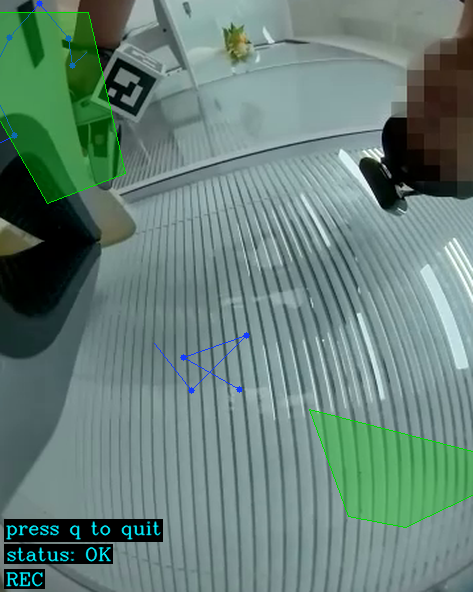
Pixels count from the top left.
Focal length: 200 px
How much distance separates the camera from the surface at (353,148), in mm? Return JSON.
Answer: {"estimate_mm": 383}
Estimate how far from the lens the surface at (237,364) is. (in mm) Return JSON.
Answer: {"estimate_mm": 309}
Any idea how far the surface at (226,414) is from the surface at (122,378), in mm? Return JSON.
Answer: {"estimate_mm": 207}
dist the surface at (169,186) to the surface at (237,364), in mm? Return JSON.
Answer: {"estimate_mm": 456}
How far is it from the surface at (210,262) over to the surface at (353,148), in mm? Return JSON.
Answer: {"estimate_mm": 451}
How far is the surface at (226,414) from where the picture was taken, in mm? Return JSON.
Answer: {"estimate_mm": 287}
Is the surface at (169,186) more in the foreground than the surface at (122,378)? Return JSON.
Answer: {"estimate": false}
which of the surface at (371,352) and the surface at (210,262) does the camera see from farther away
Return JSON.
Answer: {"estimate": "surface at (210,262)"}
